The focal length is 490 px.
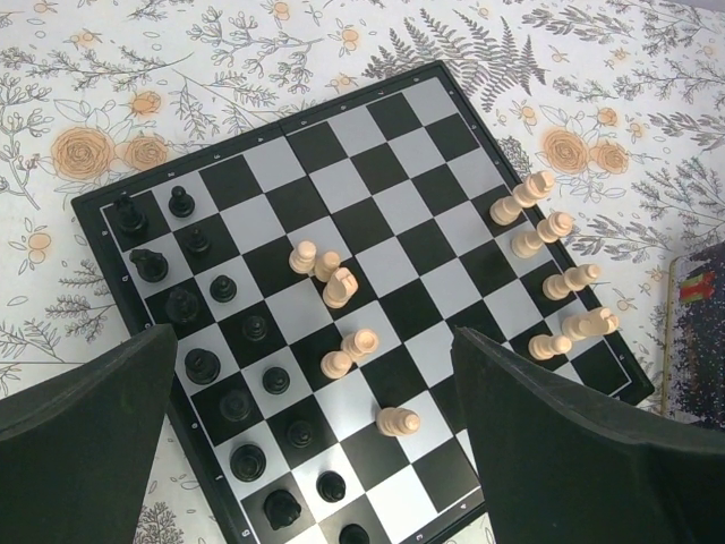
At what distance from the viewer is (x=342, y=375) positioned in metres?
0.29

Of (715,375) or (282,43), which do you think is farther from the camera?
(282,43)

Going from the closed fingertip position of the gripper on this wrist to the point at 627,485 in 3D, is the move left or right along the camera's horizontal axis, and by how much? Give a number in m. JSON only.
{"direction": "right", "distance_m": 0.050}

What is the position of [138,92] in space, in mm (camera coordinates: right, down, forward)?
(-157, -126, 329)

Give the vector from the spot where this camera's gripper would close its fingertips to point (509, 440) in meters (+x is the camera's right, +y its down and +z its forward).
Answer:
(0.046, 0.016, -0.040)

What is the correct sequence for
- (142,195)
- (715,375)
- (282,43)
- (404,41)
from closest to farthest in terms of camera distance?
(142,195), (715,375), (282,43), (404,41)

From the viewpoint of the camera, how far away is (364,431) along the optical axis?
0.28 meters

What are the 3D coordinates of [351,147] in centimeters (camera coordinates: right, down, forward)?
(-0.8, -8.5, 33.7)

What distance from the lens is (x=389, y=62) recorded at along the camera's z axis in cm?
38.6

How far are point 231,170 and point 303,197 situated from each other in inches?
1.95

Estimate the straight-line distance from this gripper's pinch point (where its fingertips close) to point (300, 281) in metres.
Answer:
0.15

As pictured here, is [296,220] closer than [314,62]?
Yes

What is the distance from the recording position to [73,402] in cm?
8.4

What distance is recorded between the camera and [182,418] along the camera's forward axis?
0.26 m

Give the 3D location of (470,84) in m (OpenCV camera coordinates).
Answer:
(0.086, -0.150, 0.399)

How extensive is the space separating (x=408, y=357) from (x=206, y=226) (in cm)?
14.9

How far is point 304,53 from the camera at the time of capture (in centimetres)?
37.0

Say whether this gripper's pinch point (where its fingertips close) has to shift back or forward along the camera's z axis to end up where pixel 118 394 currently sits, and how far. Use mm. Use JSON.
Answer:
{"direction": "back", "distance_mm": 45}

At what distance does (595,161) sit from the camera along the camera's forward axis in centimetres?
40.5

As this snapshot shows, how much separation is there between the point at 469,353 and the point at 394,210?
0.20 m

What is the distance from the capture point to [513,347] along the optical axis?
0.32m

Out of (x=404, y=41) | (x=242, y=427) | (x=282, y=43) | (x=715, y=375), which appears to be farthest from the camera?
(x=404, y=41)

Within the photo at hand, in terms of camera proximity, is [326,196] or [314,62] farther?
[314,62]

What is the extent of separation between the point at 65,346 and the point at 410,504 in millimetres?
222

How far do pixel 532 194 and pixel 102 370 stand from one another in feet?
0.89

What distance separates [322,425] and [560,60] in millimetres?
361

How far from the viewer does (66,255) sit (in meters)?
0.29
